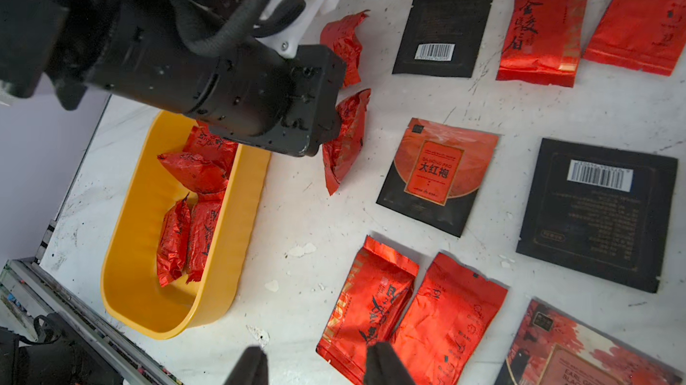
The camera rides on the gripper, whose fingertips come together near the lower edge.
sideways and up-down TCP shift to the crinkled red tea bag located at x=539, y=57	right by 18.1 cm, up by 5.1 cm
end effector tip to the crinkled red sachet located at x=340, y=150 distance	23.4 cm
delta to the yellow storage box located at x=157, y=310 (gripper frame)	left by 18.0 cm, down by 20.4 cm, forward by 20.2 cm
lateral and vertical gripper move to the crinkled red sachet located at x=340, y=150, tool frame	right by 2.3 cm, down by 3.1 cm
